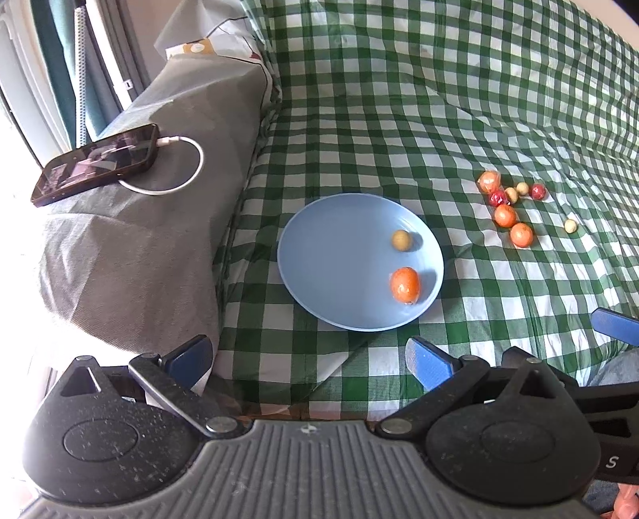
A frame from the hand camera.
Query: Between the checked cloth near (399, 120) and the grey matte fabric-covered bulk near (160, 200), what's the distance?
A) 293 millimetres
B) 101 millimetres
C) 499 millimetres
D) 172 millimetres
Result: C
Query: Camera distance of the grey matte fabric-covered bulk near (160, 200)?
A) 243 millimetres
B) 144 millimetres
Result: A
Query: In three-dimensional space, how far apart are the spot at pixel (396, 276) and the dark flat phone near (96, 170)?
A) 166 millimetres
B) 334 millimetres
C) 1355 millimetres
D) 673 millimetres
Result: B
Query: Quick sanity check: the dark flat phone near (96, 170) more than 400 millimetres out from the camera?
A) No
B) Yes
Result: A
Query: What is the distance between the camera and the spot at pixel (346, 344)?
A) 81 millimetres
B) 42 millimetres
C) 157 millimetres
D) 302 millimetres
Result: D
